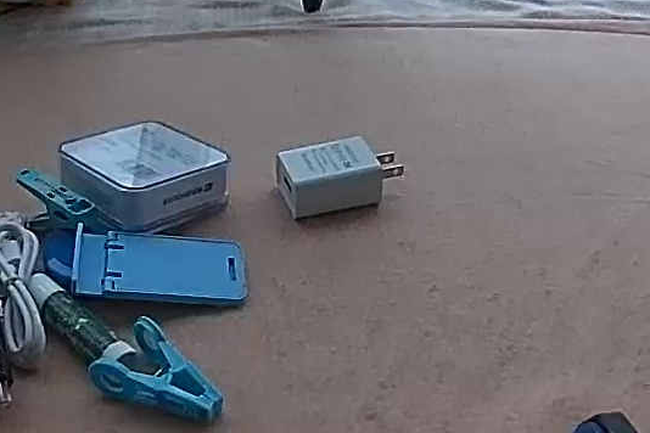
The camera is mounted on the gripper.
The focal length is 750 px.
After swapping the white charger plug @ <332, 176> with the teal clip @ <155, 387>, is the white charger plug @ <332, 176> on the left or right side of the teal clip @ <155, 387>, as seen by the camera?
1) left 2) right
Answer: 1) left
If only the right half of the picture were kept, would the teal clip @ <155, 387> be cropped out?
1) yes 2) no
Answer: 1) yes
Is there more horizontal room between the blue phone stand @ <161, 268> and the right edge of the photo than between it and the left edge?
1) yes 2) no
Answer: 1) yes
